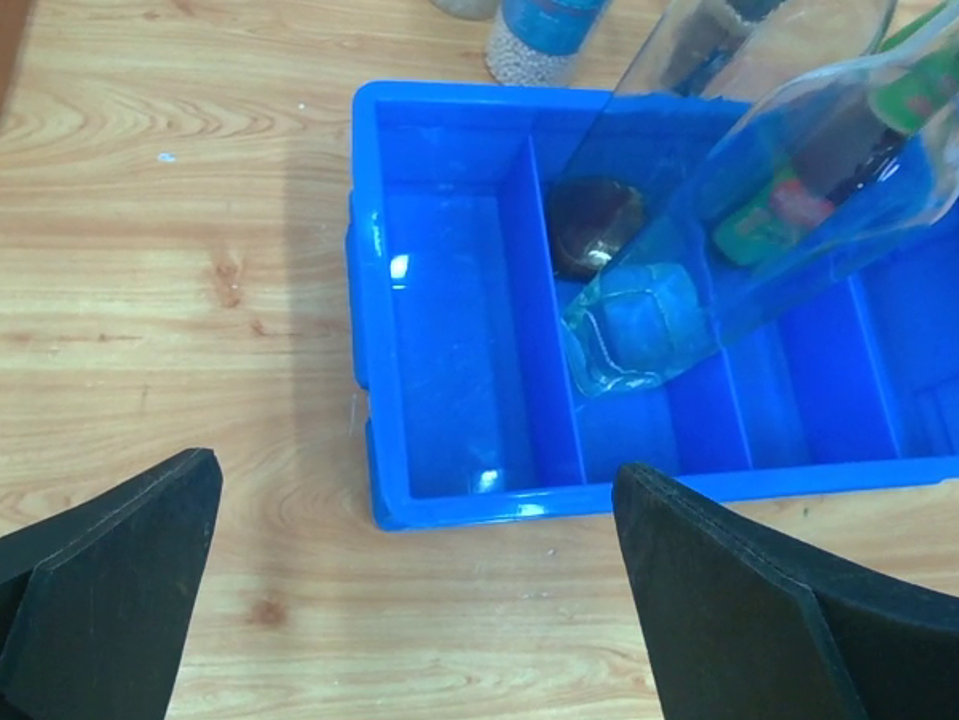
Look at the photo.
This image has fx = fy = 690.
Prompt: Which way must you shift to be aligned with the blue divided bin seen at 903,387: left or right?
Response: right

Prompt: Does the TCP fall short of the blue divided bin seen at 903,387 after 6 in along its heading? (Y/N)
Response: Y

